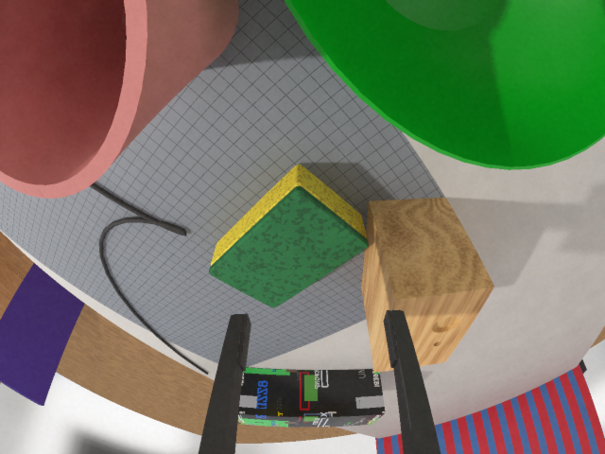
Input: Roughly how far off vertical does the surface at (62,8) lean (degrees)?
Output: 3°
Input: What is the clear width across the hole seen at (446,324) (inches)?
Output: 0.7 in
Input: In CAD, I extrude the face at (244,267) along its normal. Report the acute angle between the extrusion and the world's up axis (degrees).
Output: 0°
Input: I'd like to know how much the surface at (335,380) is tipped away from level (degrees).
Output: 90°
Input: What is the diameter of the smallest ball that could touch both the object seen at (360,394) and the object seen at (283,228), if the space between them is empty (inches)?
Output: 7.6 in
